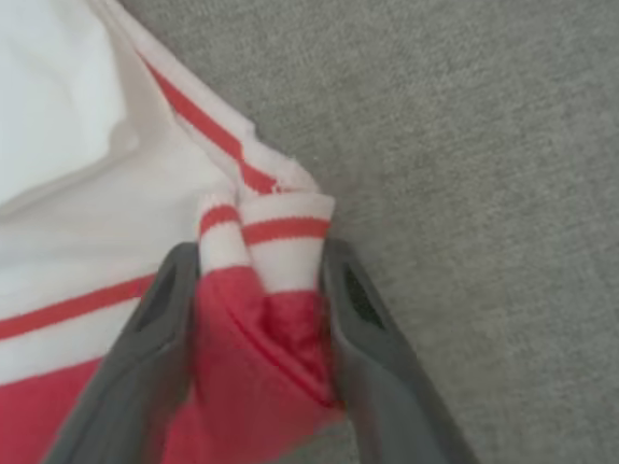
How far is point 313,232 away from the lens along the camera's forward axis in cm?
10.3

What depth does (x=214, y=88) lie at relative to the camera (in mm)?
108

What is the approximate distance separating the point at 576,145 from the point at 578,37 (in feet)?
0.07

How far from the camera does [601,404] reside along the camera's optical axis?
0.09 m

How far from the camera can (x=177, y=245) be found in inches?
4.10

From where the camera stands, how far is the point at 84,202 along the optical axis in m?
0.11

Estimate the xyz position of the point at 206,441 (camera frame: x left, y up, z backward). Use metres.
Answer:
(0.020, -0.040, -0.099)

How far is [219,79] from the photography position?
10.8 centimetres

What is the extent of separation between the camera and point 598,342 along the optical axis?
9.3 cm

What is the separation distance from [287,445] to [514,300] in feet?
0.16

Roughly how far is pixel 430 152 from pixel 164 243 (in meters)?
0.06

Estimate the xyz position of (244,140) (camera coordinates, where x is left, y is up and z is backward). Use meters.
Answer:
(0.013, 0.019, -0.108)

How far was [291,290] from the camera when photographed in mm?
100

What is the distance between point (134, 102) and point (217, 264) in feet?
0.13

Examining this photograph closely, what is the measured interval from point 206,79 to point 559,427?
0.09 meters

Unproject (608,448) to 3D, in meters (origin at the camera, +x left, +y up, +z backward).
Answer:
(-0.051, -0.037, -0.091)

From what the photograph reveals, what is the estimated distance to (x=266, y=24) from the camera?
108mm
